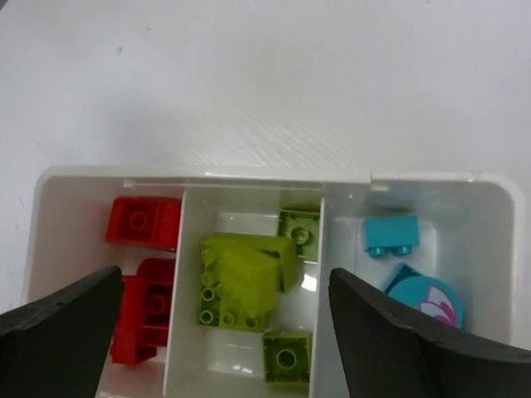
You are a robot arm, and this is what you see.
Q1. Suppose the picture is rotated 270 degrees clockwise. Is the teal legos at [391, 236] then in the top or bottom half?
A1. Top.

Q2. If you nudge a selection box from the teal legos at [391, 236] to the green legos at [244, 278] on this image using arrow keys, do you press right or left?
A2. Left.

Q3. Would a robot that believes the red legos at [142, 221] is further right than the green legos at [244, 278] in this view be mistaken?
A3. Yes.

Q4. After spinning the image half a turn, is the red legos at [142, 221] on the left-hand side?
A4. No.

